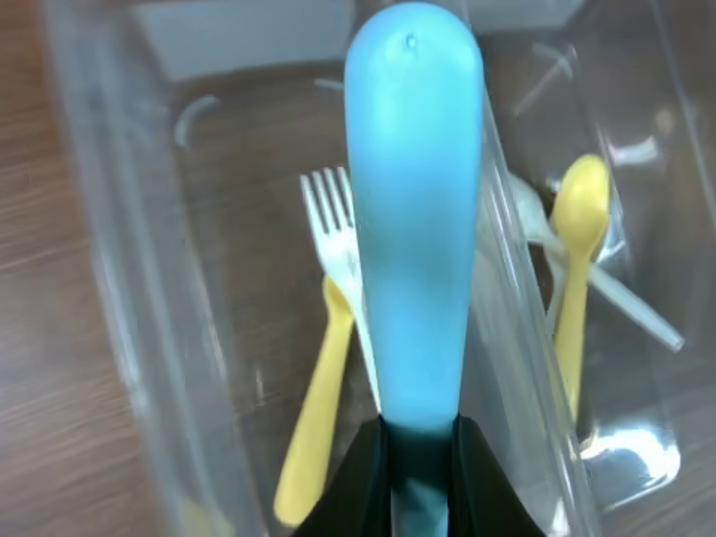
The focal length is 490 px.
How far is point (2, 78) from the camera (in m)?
0.232
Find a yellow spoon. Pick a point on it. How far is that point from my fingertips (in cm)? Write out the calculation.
Where the fingertips would meet: pixel (419, 440), depth ≈ 9.5 cm
Yellow spoon: pixel (581, 208), depth ≈ 26.9 cm
Forward = object depth − fingertip depth = 26.9 − 9.5 = 17.4 cm
Right of the fingertips ≈ 8.8 cm
Down from the fingertips ≈ -6.8 cm
Distance = √(forward² + right² + down²) = √(17.4² + 8.8² + (-6.8)²) = 20.7 cm
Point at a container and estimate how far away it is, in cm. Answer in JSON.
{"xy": [707, 448], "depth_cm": 31.0}
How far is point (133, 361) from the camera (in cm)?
23.4
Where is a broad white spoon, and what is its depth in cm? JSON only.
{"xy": [534, 223], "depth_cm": 28.3}
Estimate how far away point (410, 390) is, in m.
0.085
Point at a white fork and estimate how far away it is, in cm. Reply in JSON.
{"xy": [331, 208], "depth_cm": 26.1}
